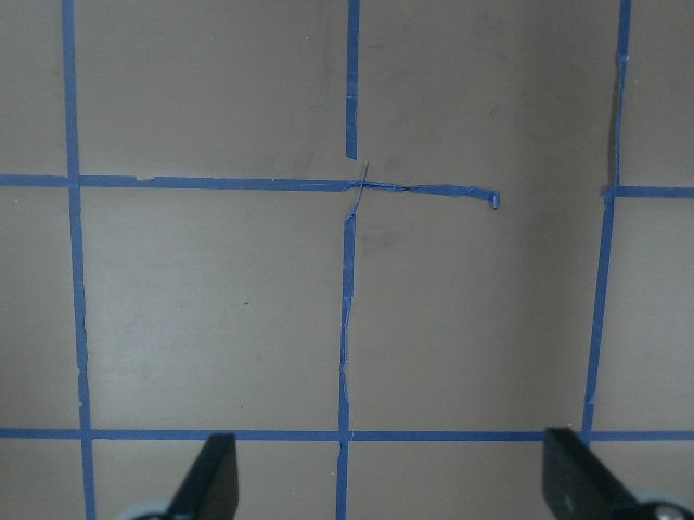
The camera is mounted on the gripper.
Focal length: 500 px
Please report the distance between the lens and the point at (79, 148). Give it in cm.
44.2 cm

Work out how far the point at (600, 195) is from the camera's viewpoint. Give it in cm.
46.2 cm

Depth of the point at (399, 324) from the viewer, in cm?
47.6 cm

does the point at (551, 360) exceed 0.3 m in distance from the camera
Yes

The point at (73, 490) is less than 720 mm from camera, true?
Yes

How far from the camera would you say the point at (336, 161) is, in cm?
45.1 cm

